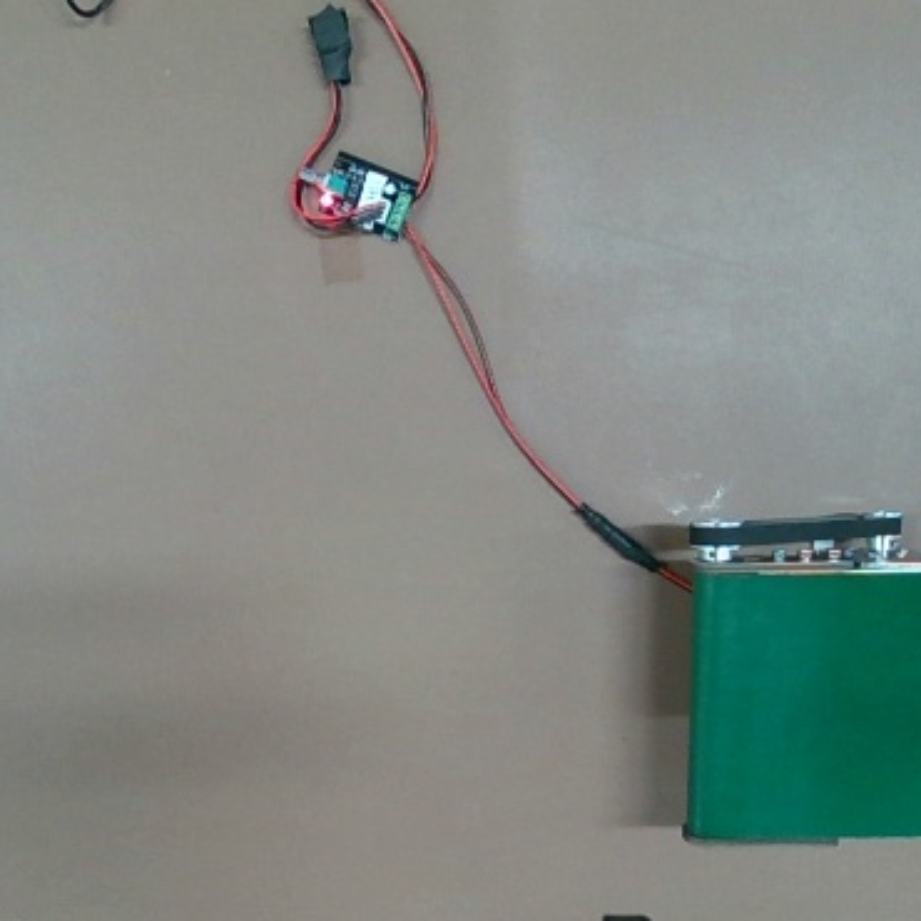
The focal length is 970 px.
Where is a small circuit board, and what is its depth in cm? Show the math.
Position in the image: (357, 187)
Endpoints: (323, 179), (409, 213)
Apparent span = √((409 - 323)² + (213 - 179)²) = 92 px
Real span ≈ 5.1 cm
Distance = focal length × real span / apparent span = 970 × 5.1 / 92 = 53.8 cm
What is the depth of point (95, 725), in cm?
60.8
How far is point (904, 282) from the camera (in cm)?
54.2
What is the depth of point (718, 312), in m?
0.550
